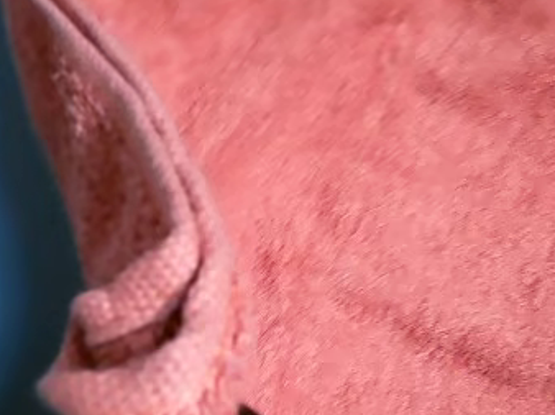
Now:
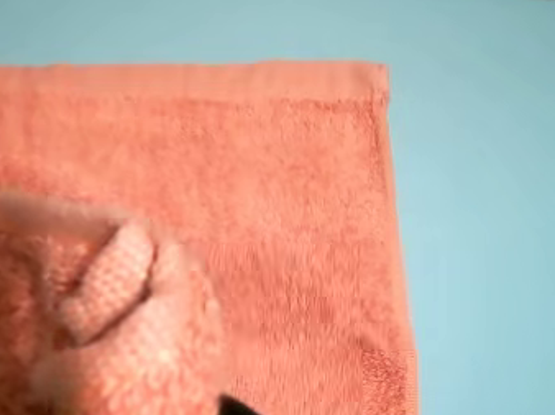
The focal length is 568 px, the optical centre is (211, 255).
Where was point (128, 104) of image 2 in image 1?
out of view
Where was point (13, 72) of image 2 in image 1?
out of view
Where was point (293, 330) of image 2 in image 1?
out of view
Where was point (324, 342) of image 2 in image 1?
out of view
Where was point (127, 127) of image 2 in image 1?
out of view
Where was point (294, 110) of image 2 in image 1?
out of view
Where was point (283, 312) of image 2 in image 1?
out of view
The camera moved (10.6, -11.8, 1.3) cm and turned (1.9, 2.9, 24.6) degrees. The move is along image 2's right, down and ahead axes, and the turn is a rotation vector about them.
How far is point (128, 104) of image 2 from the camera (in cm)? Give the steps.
In image 1: out of view, so can't triangulate
Estimated depth ≈ 24.1 cm
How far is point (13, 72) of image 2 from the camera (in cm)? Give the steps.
In image 1: out of view, so can't triangulate
Estimated depth ≈ 23.9 cm
